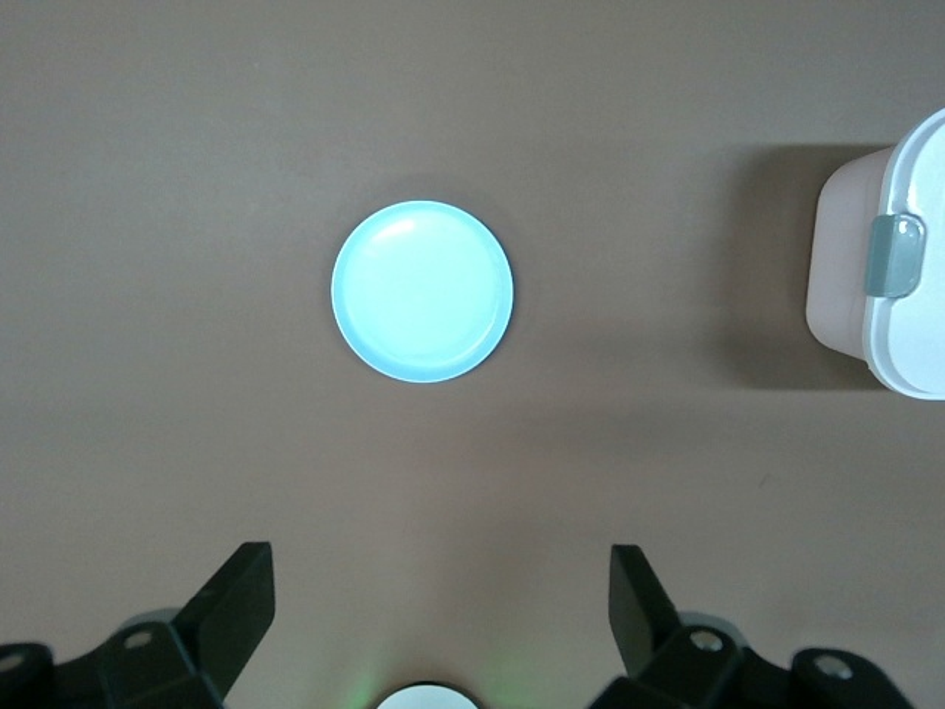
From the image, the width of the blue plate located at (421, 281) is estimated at 0.185 m.
